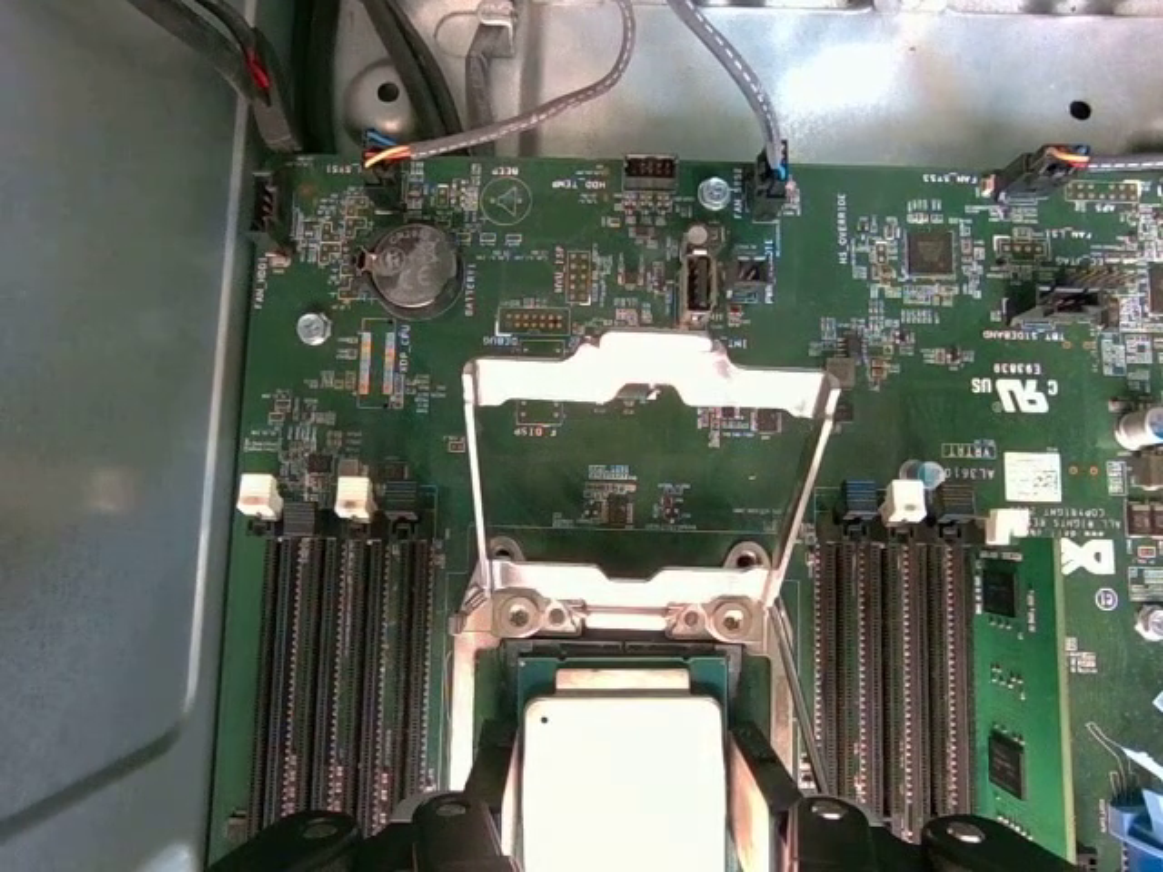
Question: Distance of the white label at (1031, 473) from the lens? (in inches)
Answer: roughly 6.5 inches

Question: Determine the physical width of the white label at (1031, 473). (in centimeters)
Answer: roughly 1.3 centimeters

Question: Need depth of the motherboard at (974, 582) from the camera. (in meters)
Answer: roughly 0.156 meters

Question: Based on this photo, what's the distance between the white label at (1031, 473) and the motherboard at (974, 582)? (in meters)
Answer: roughly 0.031 meters

